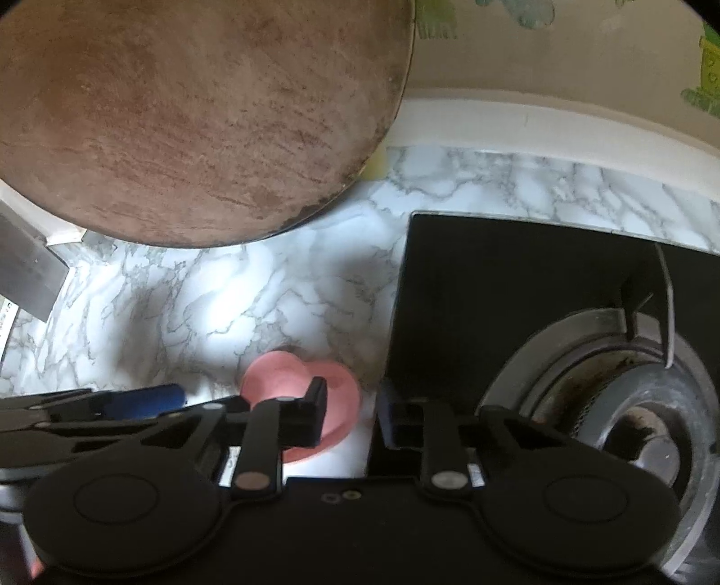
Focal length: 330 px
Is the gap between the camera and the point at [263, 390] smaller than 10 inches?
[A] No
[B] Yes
B
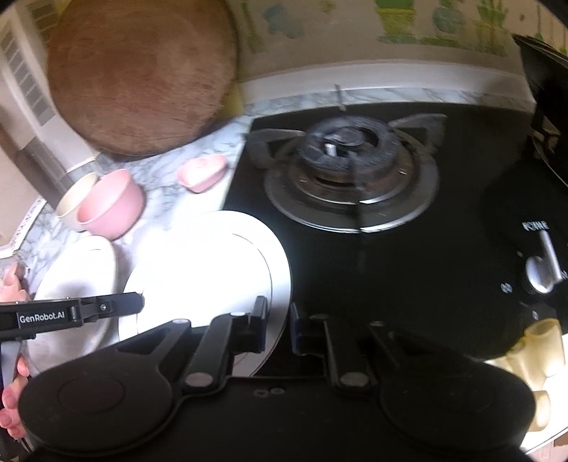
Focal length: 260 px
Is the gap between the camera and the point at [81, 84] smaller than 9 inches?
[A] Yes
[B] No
B
